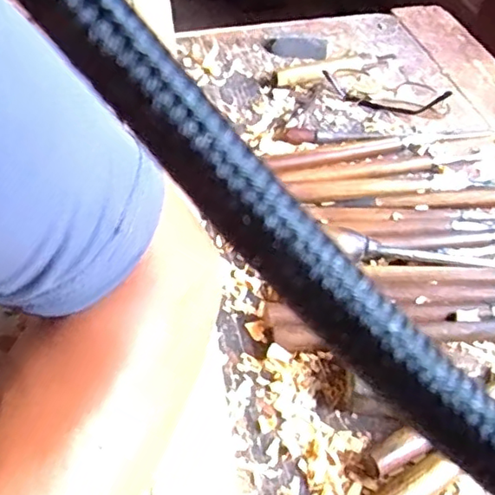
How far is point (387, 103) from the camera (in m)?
0.585
